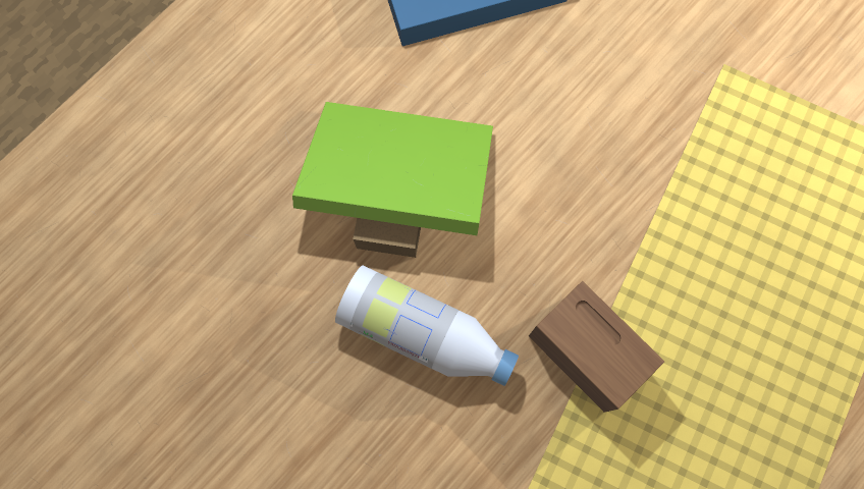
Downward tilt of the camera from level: 76 deg
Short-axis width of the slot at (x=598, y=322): 1.2 cm
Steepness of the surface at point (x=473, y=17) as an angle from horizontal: 90 deg
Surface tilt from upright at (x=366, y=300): 86 deg
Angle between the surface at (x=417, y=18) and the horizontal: 1 deg
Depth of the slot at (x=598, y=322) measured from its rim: 0.3 cm
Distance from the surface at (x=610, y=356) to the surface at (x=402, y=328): 17.8 cm
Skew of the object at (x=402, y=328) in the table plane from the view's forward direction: 63 deg
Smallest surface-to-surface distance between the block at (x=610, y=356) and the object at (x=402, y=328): 2.3 cm
